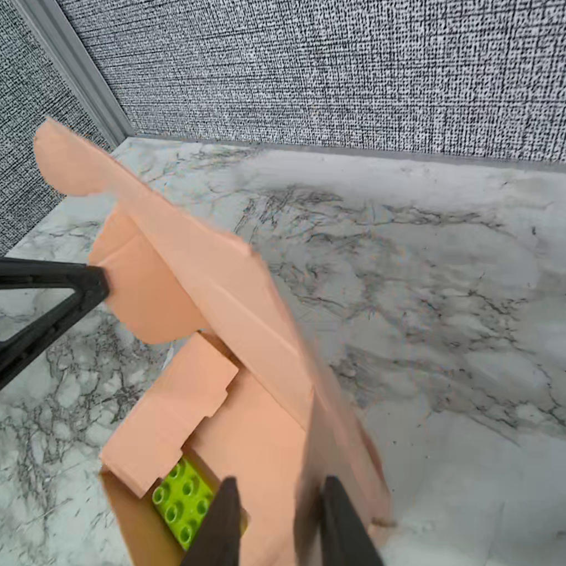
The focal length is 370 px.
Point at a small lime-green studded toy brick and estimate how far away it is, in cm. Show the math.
Location: (182, 505)
Edge pixels: (166, 525), (205, 479)
Size in pixels = √((205 - 166)² + (525 - 479)²) = 60 px
True size ≈ 3.4 cm
Depth = focal length × true size / size in pixels = 370 × 3.4 / 60 = 21.0 cm
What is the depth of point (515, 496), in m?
0.196
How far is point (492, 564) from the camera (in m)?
0.184
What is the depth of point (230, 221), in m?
0.409
